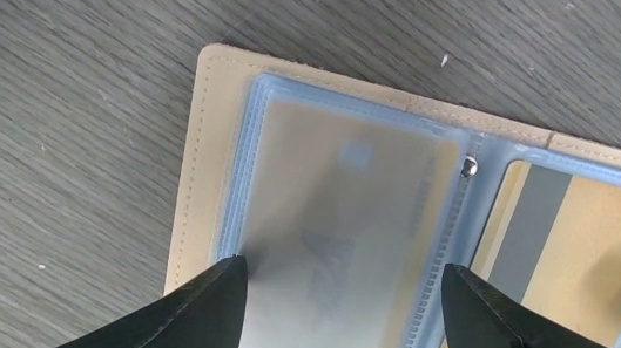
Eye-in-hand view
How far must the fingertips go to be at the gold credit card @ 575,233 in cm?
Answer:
Around 7.2 cm, I'd say.
